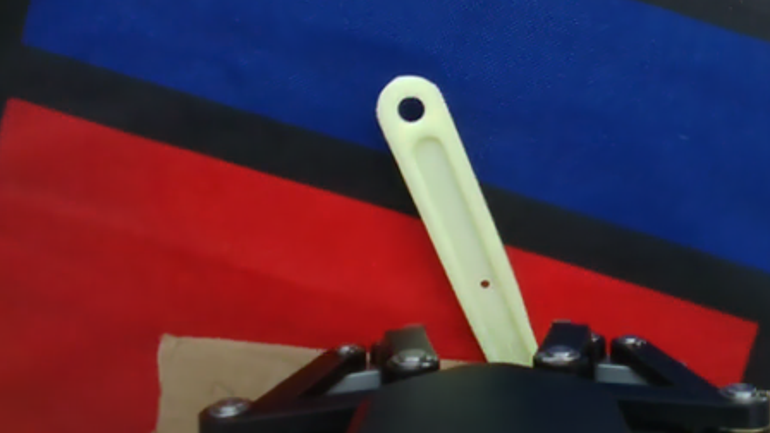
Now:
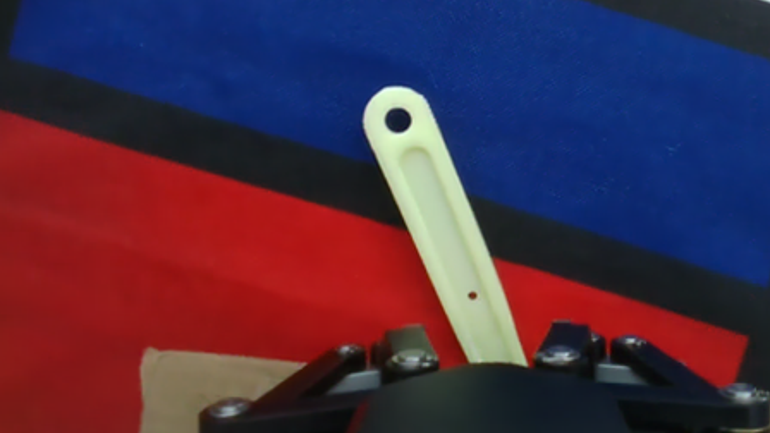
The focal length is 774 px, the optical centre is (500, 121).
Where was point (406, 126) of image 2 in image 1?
[419, 115]
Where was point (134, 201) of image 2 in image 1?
[149, 189]
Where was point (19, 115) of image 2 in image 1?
[33, 104]
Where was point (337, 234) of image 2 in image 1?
[350, 222]
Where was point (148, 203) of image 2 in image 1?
[162, 191]
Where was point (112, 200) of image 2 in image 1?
[126, 187]
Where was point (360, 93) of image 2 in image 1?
[372, 81]
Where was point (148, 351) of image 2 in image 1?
[165, 337]
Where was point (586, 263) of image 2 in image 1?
[598, 251]
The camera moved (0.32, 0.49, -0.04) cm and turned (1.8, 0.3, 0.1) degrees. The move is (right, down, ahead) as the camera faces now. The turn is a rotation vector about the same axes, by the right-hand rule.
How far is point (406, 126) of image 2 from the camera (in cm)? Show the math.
In image 1: (419, 115)
Lens distortion: small
Without the rotation = (419, 115) rotated by (-1.8, -0.3, -0.1) degrees = (415, 139)
Disparity in y = 139 − 126 = 13 px
Pixels from centre = 139 − 121 = 18 px
Depth = (focal length × move down − pixels from centre × move ahead) / disparity = (774 × 0.49 − 18 × (-0.04)) / 13 = (379.26 − (-0.72)) / 13 = 379.98 / 13 = 29.2 cm
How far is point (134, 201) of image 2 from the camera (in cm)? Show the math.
In image 1: (149, 189)
Lens distortion: small
Without the rotation = (149, 189) rotated by (-1.8, -0.3, -0.1) degrees = (143, 214)
Disparity in y = 214 − 201 = 13 px
Pixels from centre = 214 − 121 = 93 px
Depth = (focal length × move down − pixels from centre × move ahead) / disparity = (774 × 0.49 − 93 × (-0.04)) / 13 = (379.26 − (-3.72)) / 13 = 382.98 / 13 = 29.5 cm
